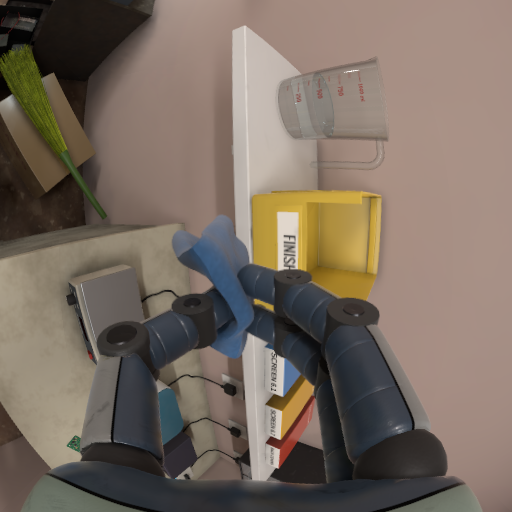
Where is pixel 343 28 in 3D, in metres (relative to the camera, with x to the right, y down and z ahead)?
(0.181, -0.470, 0.345)

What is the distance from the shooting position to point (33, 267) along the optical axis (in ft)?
1.17

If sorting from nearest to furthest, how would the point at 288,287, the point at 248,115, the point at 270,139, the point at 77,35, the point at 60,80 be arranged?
1. the point at 288,287
2. the point at 248,115
3. the point at 270,139
4. the point at 77,35
5. the point at 60,80

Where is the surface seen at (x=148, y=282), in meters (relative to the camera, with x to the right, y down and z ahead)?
(-0.279, 0.069, 0.610)

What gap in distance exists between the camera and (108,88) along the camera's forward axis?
2.780ft

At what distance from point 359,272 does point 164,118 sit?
0.70 meters

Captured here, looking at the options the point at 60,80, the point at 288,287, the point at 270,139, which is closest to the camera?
the point at 288,287

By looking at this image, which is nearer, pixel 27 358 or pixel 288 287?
pixel 288 287

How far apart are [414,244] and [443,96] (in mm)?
283

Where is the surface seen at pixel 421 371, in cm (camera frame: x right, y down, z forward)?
(35.2, 24.6, 41.4)

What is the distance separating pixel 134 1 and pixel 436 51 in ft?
3.30

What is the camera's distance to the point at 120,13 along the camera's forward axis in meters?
0.53

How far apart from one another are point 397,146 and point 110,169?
3.427ft

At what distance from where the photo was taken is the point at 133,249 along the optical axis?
56.3 centimetres

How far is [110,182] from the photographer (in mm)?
925

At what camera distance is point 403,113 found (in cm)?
34.5

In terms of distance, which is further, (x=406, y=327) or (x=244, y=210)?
(x=406, y=327)

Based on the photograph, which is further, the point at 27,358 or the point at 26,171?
the point at 26,171

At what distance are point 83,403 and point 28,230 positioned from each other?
0.98m

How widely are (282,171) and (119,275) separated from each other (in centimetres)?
37.0

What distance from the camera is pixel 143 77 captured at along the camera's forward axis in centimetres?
69.5

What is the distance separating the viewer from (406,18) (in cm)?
26.8

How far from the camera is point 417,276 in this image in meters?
0.40
